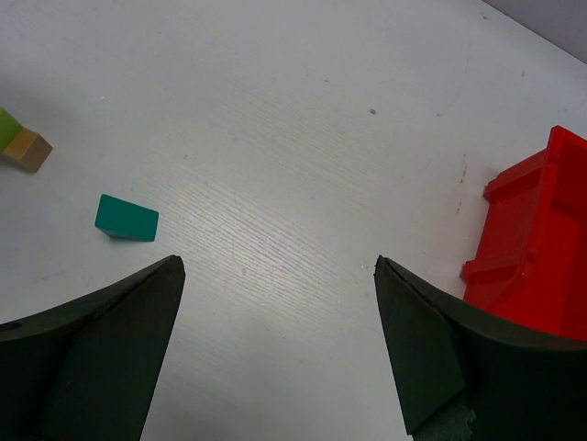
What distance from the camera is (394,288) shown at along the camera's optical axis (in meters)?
0.123

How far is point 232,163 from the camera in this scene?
320 millimetres

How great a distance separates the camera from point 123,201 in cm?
27.4

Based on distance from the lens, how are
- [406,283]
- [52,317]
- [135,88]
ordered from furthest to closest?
[135,88]
[406,283]
[52,317]

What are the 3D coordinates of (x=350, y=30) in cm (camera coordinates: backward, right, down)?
(-37.9, 6.1, -20.7)

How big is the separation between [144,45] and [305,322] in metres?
0.293

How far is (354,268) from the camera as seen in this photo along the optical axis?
31.6 centimetres

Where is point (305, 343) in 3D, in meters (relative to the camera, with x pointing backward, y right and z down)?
(-0.293, 0.010, 0.095)

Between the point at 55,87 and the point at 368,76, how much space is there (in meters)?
0.292

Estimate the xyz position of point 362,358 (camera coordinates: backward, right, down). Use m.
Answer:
(-0.298, 0.057, 0.110)

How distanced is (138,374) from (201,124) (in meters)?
0.258

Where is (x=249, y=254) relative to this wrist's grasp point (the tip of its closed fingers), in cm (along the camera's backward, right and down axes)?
(-15.4, -3.1, 0.7)

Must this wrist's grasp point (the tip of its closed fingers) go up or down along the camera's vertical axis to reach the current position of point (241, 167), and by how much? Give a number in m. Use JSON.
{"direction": "up", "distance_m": 0.068}

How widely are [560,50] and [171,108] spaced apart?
453 mm

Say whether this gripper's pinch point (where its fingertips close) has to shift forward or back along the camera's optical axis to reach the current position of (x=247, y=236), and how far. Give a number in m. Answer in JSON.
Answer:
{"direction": "forward", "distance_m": 0.157}

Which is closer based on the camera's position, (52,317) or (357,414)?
(52,317)

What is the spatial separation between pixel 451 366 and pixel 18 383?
8.5 cm

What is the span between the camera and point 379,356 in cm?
30.1

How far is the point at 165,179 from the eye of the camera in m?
0.306

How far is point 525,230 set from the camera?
0.279m

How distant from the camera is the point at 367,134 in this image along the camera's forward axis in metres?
0.351

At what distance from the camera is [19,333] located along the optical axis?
6.9 cm

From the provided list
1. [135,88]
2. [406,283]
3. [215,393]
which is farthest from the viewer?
[135,88]

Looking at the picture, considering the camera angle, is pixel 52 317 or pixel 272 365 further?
pixel 272 365

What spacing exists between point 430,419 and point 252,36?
14.35 inches

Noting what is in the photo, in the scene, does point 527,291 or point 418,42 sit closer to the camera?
point 527,291

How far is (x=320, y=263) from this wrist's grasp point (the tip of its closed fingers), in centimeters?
16.6
